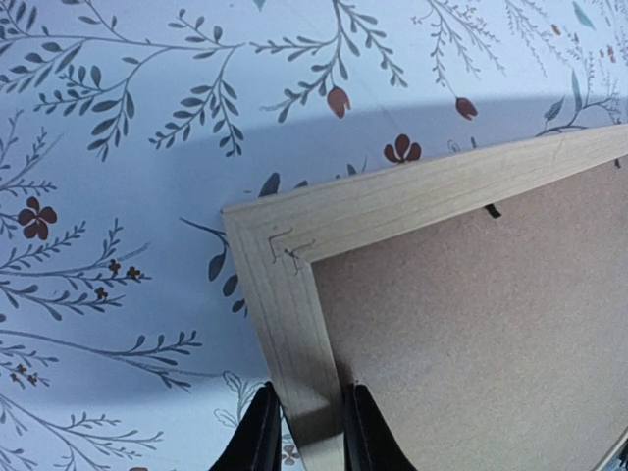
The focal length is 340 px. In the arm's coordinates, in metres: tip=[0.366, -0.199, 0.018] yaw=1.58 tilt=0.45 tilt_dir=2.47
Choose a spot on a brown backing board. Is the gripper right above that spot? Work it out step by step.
Brown backing board: pixel (481, 324)
Spot straight below the gripper: (312, 400)
Offset right in the picture ≈ 0.071 m
Offset up in the picture ≈ 0.012 m
Picture right, in the arm's axes = (cos(yaw), sin(yaw)) = (cos(1.58), sin(1.58)) = (-0.009, 1.000)
Picture up, in the arm's axes = (-sin(yaw), cos(yaw)) = (-1.000, -0.009)
Move = offset right × picture right + offset up × picture up = 0.071 × (-0.009, 1.000) + 0.012 × (-1.000, -0.009) = (-0.013, 0.071) m
Goal = tip + move = (0.366, -0.199) + (-0.013, 0.071) = (0.353, -0.128) m
Distance to move = √((-0.013)² + 0.071²) = 0.072 m
Lined up (within 0.02 m)? 0.072 ≥ 0.02, so no
